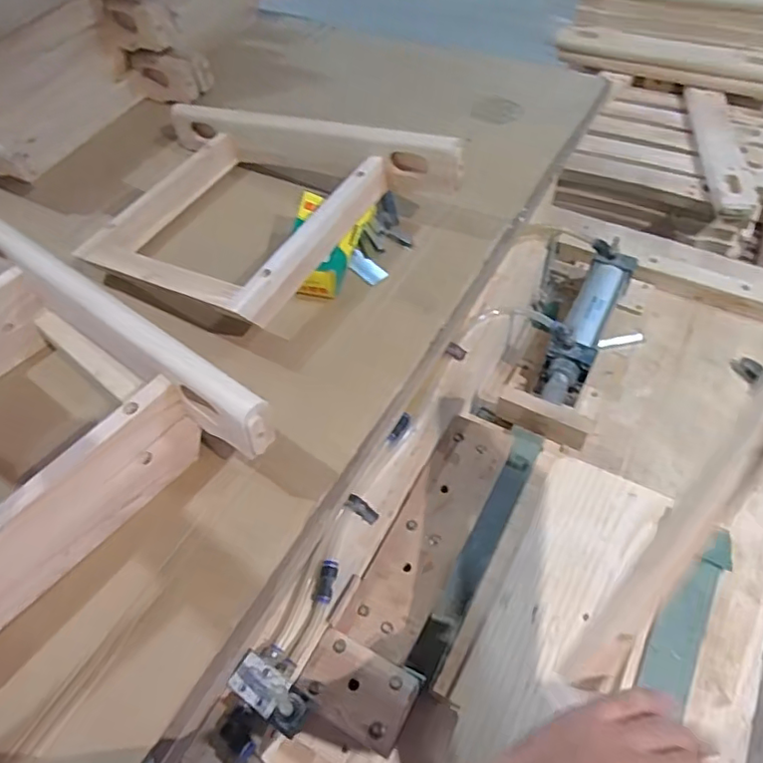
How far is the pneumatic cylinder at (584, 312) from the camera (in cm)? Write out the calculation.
Edges: (633, 257), (556, 404)
Actual size ~ 23.3 cm
Apparent size = sqrt((633 - 556)**2 + (404 - 257)**2) = 166 px
Focal length ~ 580 px
Distance from the camera = focal length * actual size / apparent size = 580 * 23.3 / 166 = 81.4 cm
